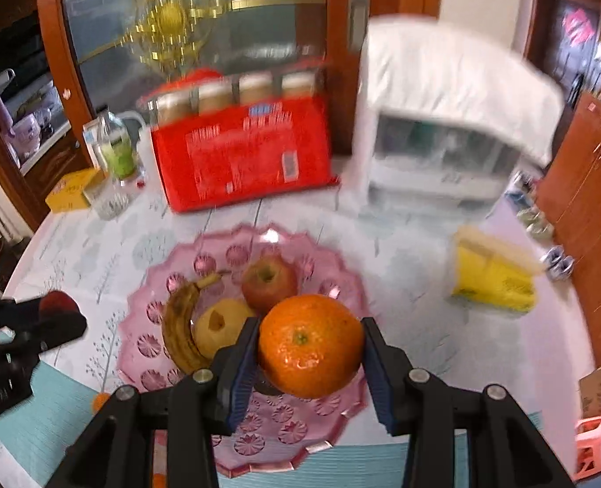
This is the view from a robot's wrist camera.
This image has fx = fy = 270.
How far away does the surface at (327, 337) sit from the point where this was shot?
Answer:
0.100 m.
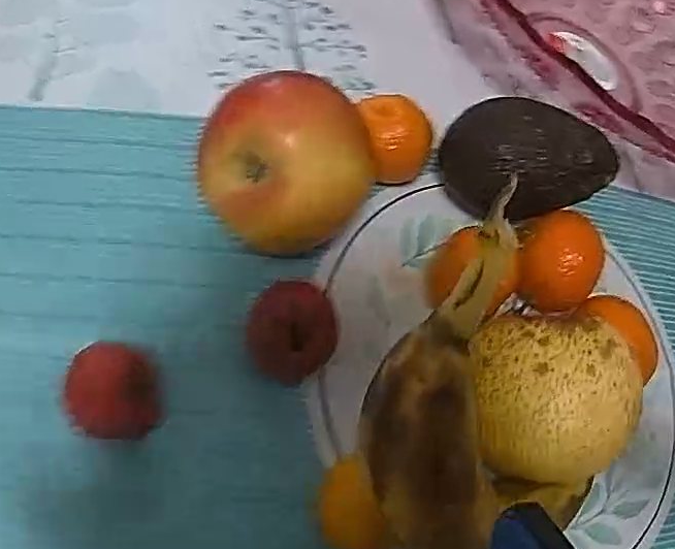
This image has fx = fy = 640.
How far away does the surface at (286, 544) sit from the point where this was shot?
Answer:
0.208 m.
